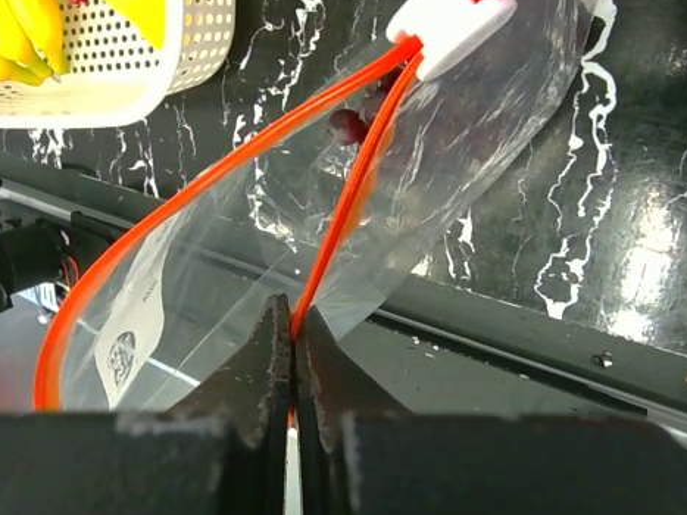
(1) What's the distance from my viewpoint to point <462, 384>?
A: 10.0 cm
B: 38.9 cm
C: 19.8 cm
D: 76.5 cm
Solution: B
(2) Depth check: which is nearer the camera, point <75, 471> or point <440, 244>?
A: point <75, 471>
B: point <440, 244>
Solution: A
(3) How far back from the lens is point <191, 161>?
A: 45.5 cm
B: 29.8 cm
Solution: A
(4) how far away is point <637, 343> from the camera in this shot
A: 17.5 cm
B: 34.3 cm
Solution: B
